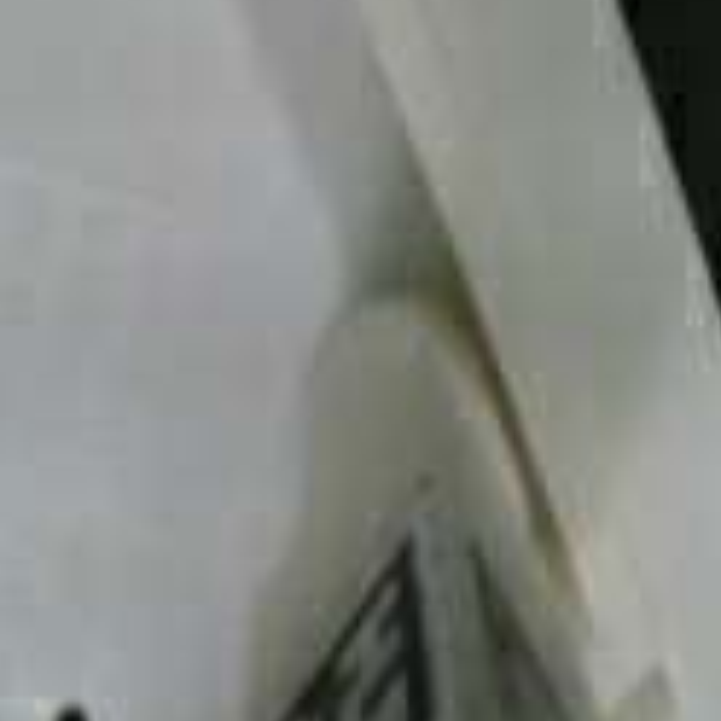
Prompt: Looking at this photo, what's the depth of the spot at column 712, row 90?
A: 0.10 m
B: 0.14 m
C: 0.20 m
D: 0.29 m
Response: B: 0.14 m

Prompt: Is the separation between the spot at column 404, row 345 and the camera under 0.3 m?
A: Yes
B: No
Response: A: Yes

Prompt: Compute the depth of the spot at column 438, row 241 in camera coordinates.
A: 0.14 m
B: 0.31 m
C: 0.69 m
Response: A: 0.14 m

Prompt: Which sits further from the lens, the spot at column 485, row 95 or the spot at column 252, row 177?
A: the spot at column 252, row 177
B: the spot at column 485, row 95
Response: A: the spot at column 252, row 177

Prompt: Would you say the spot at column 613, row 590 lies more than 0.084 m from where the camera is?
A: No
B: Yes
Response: B: Yes

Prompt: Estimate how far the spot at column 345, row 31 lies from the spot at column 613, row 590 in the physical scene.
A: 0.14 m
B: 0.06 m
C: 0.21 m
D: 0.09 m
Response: B: 0.06 m

